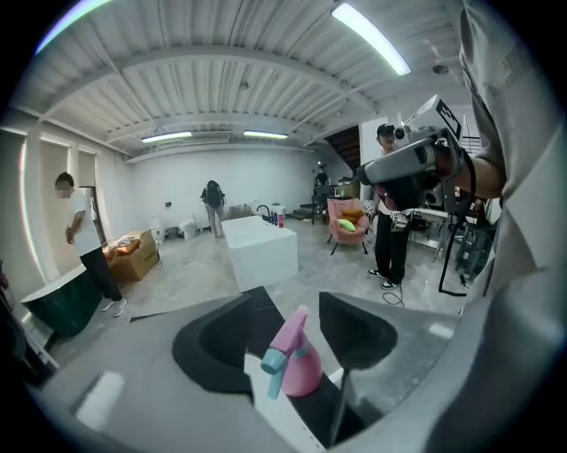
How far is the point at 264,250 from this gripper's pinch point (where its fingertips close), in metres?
1.278

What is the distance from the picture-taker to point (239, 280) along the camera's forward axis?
132.2 centimetres

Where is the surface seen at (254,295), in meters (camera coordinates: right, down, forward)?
(-0.092, 0.208, 0.376)

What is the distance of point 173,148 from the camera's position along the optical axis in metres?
2.712

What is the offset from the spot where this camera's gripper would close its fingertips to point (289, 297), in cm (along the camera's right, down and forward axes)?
(3.7, 67.2, 118.1)

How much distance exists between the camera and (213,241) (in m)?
2.984

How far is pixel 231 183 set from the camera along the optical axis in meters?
3.982

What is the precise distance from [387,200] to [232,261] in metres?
1.369

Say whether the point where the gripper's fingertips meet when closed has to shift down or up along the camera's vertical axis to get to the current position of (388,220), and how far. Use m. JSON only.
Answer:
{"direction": "up", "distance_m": 0.129}

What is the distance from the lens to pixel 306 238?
291.7 cm

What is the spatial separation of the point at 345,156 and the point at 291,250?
4087mm

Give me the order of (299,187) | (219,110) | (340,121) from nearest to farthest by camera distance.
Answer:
(219,110) < (340,121) < (299,187)

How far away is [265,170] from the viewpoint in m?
4.367

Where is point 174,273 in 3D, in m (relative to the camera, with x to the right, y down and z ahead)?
(-1.708, 0.716, 1.672)

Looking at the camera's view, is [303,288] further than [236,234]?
No

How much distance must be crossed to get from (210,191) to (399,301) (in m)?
3.776

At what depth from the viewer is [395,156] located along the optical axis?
10.6 cm

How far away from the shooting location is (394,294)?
112.1 centimetres

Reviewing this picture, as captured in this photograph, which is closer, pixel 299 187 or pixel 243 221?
pixel 243 221

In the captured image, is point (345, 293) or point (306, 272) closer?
point (345, 293)

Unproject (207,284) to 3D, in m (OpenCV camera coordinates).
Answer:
(-0.997, 0.733, 1.512)

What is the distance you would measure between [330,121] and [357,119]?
0.865 metres

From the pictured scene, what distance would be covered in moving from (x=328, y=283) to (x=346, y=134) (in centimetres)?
379.9

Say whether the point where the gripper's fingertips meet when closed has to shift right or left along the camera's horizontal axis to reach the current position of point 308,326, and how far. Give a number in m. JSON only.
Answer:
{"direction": "right", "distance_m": 0.189}

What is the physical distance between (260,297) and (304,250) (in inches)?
79.46

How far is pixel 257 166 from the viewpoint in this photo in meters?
4.211

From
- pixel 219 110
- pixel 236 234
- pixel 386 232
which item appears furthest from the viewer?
pixel 219 110
